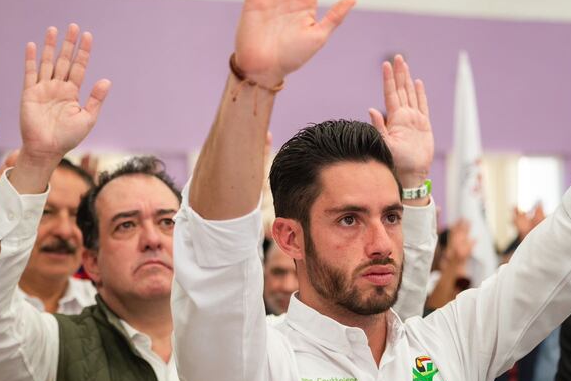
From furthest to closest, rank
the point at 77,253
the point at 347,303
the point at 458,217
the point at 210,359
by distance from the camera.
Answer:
the point at 458,217 → the point at 77,253 → the point at 347,303 → the point at 210,359

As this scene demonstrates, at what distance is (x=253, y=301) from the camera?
1.31m

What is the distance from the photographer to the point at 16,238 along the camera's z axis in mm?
1827

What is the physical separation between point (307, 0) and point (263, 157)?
9.9 inches

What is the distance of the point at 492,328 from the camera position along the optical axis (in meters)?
1.68

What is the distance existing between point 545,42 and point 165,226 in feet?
18.3

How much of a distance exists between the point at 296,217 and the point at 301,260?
8 cm

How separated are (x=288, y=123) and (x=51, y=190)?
152 inches

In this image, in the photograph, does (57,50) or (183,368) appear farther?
(57,50)

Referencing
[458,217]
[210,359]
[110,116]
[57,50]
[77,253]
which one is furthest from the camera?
[57,50]

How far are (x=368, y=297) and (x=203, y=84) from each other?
5002 millimetres

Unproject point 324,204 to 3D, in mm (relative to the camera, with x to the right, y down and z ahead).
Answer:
(71, 26, 1618)

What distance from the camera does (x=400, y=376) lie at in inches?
63.0

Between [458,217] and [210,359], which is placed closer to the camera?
[210,359]

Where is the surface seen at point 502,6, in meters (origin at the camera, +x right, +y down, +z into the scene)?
(1.76, -1.50, 7.15)

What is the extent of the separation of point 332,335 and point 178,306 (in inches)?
14.1

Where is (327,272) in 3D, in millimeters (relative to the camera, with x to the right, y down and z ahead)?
(74, 146, 1578)

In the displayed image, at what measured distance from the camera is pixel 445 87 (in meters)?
6.89

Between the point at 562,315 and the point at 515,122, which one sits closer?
the point at 562,315

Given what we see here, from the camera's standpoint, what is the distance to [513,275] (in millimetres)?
1649

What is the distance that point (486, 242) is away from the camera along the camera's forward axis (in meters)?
4.33

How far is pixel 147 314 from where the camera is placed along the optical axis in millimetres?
2217

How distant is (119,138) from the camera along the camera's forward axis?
618 centimetres
